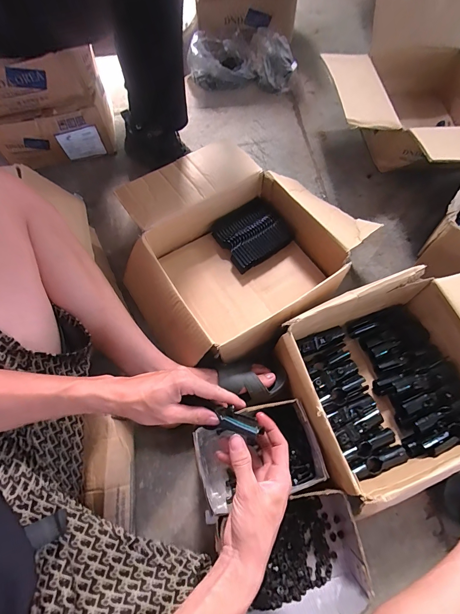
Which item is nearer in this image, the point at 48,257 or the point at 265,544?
the point at 265,544

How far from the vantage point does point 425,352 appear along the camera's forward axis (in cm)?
63.8

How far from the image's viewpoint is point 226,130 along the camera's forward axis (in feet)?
3.168

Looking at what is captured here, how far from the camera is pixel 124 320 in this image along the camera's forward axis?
20.94 inches

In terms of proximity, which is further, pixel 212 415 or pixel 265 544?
pixel 212 415

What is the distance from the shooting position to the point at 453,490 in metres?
0.574

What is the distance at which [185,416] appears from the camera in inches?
15.53

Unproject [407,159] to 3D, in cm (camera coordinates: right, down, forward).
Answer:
(45.3, -37.5, 81.3)

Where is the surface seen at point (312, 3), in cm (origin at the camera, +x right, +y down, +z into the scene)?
(31.8, -116.0, 124.0)

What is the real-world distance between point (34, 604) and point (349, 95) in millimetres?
1167

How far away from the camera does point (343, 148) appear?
90.7 centimetres

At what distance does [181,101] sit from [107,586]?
0.868 metres

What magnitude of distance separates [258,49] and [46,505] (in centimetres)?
125.0

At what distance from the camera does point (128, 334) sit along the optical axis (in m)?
0.533

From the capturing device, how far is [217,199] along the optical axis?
0.689 metres

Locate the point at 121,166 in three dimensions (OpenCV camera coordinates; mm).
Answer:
(-306, -394, 920)

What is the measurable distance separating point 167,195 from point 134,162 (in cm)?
31.3

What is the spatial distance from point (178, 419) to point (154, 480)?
0.910ft

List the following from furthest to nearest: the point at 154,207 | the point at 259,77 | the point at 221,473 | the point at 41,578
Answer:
the point at 259,77, the point at 154,207, the point at 221,473, the point at 41,578

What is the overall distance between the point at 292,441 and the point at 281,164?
71.6 centimetres

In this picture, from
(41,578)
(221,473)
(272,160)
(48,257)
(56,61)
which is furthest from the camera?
(272,160)

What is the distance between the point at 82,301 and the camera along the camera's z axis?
0.506 m

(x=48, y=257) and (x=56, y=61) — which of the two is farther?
(x=56, y=61)
